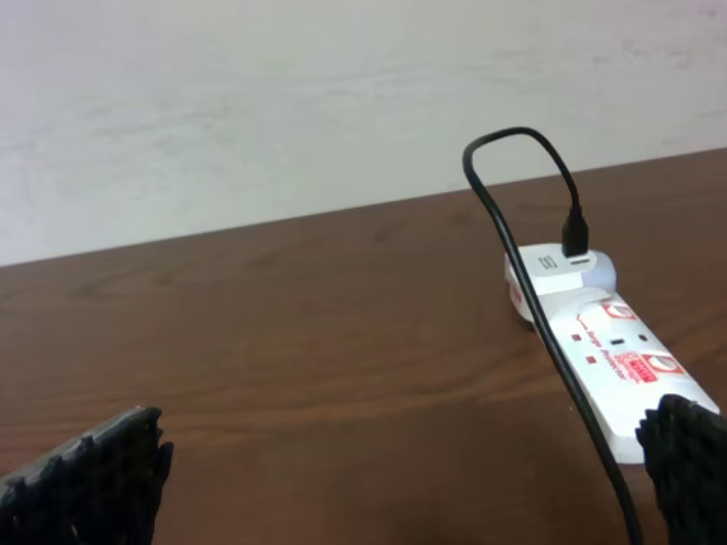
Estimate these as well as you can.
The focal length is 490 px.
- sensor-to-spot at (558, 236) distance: 0.473 m
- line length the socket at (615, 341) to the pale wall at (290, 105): 0.426 m
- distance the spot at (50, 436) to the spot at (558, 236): 0.457 m
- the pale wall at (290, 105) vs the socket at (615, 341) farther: the pale wall
